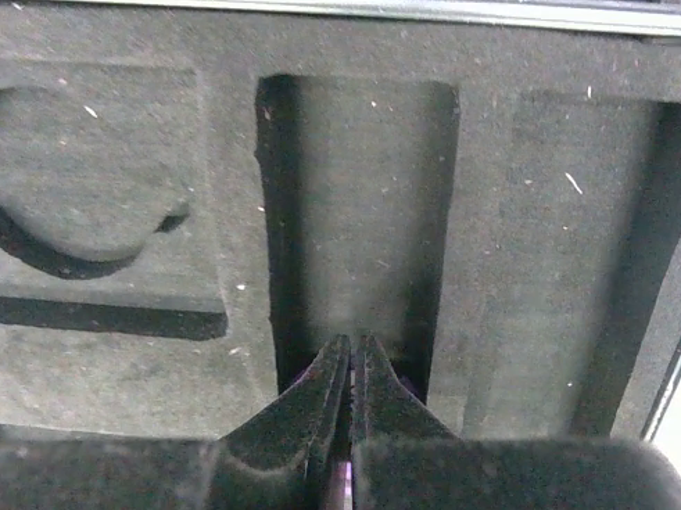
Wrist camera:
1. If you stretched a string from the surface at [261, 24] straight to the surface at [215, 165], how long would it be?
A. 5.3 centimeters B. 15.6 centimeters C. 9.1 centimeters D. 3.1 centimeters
D
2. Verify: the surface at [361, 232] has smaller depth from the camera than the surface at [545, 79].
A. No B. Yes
A
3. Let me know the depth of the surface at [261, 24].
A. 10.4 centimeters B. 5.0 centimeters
A
